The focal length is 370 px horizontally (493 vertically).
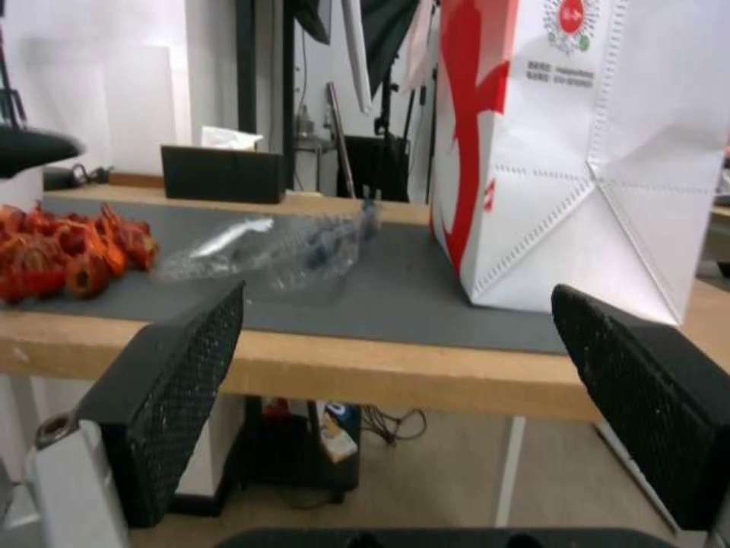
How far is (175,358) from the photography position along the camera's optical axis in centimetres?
7.8

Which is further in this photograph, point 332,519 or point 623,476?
point 623,476

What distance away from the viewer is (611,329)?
0.302ft

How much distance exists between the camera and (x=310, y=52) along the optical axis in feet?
8.125

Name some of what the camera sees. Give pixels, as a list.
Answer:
- container [282, 243]

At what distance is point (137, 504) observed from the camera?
69 millimetres

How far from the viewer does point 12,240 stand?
0.319 m

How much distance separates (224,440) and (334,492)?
36.9cm

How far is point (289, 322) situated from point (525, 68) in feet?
0.816

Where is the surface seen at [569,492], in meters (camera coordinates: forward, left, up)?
(1.314, -0.728, -0.585)

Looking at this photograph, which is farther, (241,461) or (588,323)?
(241,461)

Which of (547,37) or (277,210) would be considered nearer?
(547,37)

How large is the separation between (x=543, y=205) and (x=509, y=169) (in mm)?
40

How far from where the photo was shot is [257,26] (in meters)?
1.025

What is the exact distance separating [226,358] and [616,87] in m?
0.345

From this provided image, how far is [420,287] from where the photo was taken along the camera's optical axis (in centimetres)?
37.9

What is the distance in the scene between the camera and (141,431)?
0.217 ft

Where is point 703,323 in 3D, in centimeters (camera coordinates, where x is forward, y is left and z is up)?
(35.8, -33.2, -3.4)
